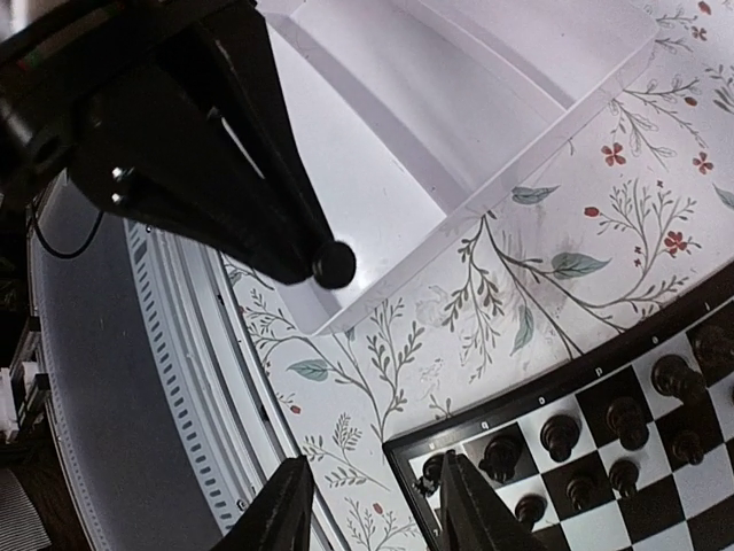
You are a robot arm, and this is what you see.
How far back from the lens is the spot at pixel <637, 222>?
approximately 171 mm
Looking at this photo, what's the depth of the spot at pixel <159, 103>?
approximately 72 mm
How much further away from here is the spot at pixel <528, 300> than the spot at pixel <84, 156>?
approximately 113 mm
